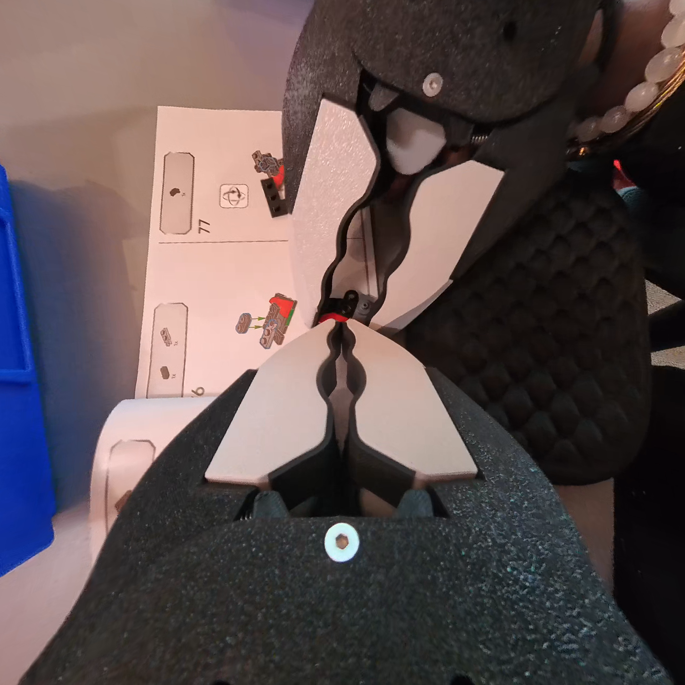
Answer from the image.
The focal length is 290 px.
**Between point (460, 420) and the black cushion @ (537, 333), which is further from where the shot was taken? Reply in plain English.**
Between the black cushion @ (537, 333) and point (460, 420), the one lying at greater depth is the black cushion @ (537, 333).

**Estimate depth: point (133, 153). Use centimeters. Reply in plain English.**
Looking through the camera, point (133, 153) is about 17.3 centimeters away.

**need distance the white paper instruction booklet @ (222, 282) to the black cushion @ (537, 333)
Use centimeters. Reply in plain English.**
Straight-line distance, the white paper instruction booklet @ (222, 282) to the black cushion @ (537, 333): 17.1 centimeters.

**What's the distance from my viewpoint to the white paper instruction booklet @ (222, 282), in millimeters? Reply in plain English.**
Seen from the camera, the white paper instruction booklet @ (222, 282) lies at a depth of 160 millimeters.

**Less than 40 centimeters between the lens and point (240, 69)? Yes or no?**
yes

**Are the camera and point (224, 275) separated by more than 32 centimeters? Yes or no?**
no

